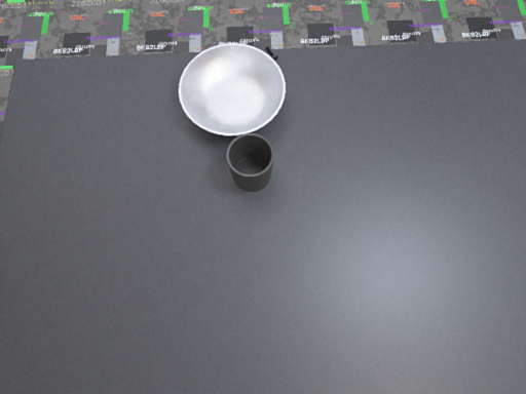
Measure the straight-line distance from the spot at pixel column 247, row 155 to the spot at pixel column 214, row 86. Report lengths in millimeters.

138

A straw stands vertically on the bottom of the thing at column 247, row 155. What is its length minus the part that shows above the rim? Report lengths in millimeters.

66

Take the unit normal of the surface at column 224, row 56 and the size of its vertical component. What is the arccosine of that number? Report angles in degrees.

51

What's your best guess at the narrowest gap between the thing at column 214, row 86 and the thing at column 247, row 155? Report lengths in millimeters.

18

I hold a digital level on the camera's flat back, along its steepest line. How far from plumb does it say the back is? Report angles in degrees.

72

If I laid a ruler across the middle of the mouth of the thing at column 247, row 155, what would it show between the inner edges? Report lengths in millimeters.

59

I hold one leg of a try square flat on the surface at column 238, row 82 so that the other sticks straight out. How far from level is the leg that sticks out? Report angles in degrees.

88

